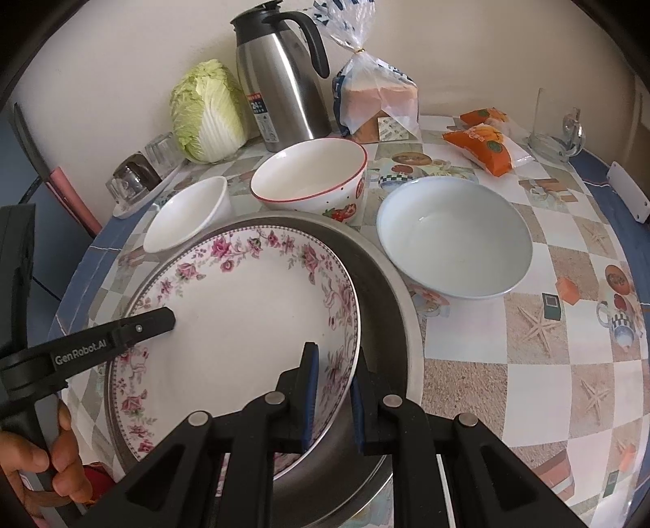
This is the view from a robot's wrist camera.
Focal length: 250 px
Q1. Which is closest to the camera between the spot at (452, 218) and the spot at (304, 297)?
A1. The spot at (304, 297).

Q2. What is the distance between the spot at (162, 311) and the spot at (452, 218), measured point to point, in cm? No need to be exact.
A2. Approx. 25 cm.

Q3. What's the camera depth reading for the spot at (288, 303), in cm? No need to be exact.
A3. Approx. 16 cm.

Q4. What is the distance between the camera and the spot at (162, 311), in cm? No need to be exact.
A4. Approx. 16 cm.

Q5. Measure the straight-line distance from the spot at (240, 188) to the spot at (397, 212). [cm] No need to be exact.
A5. Approx. 26 cm.

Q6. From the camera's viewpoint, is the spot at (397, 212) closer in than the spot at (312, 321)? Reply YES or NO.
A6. NO.

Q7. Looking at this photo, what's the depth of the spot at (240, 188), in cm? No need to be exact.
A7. Approx. 34 cm.

